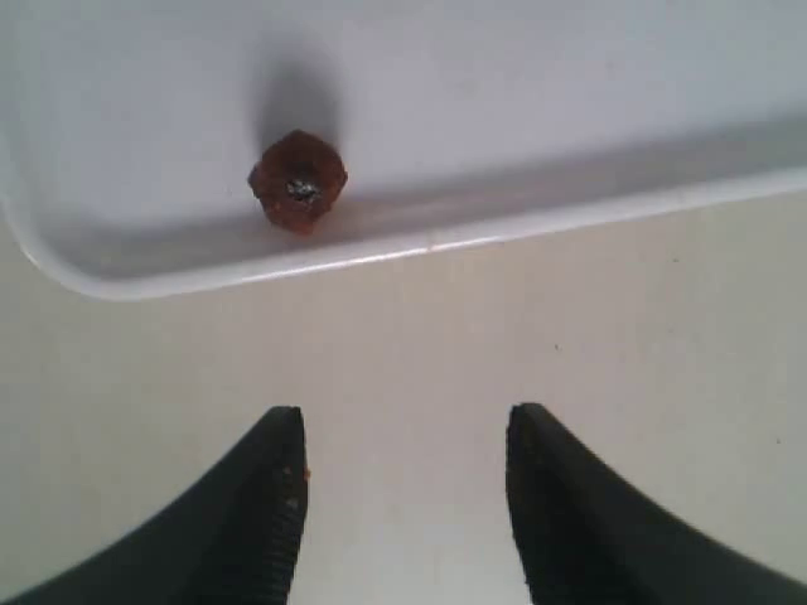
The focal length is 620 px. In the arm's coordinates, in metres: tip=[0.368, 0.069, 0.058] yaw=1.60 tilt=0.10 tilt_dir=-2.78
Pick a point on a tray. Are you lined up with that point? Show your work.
Tray: at (486, 120)
Going straight down, the gripper lands at: (410, 325)
Gap right in the image ≈ 0.020 m
Gap up in the image ≈ 0.061 m
Image right, in the arm's axes = (cos(yaw), sin(yaw)) = (cos(1.60), sin(1.60)) = (-0.029, 1.000)
Image up, in the arm's axes = (-sin(yaw), cos(yaw)) = (-1.000, -0.029)
Move = gap right × image right + gap up × image up = 0.020 × (-0.029, 1.000) + 0.061 × (-1.000, -0.029) = (-0.062, 0.018) m
Target = tip + move = (0.368, 0.069) + (-0.062, 0.018) = (0.306, 0.087) m
Distance to move = √((-0.062)² + 0.018²) = 0.065 m
Lined up (within 0.02 m)? 0.065 ≥ 0.02, so no
